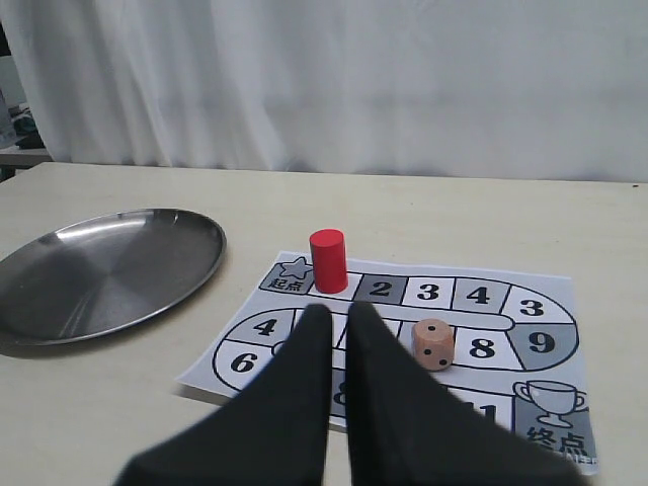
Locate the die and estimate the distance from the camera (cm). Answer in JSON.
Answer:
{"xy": [434, 343], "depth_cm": 37.9}

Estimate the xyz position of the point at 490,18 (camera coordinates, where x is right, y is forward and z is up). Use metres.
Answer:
(0.205, 0.616, 0.250)

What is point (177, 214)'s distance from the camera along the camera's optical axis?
2.141 feet

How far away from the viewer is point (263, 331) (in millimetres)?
448

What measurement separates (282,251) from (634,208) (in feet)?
1.364

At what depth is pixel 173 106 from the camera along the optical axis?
812 mm

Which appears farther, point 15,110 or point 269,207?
point 15,110

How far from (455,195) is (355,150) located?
0.173 m

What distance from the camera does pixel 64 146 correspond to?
91.9cm

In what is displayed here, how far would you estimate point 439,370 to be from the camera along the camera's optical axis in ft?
1.275

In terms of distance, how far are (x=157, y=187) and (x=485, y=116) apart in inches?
19.61

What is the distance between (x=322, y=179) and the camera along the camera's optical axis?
0.749 meters

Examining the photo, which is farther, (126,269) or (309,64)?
(309,64)

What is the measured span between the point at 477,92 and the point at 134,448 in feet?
1.845

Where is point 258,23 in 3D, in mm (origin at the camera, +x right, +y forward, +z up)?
(-90, 706, 280)

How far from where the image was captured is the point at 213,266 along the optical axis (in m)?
0.534

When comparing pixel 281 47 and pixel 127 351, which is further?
pixel 281 47

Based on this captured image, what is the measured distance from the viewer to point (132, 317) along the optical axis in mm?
485
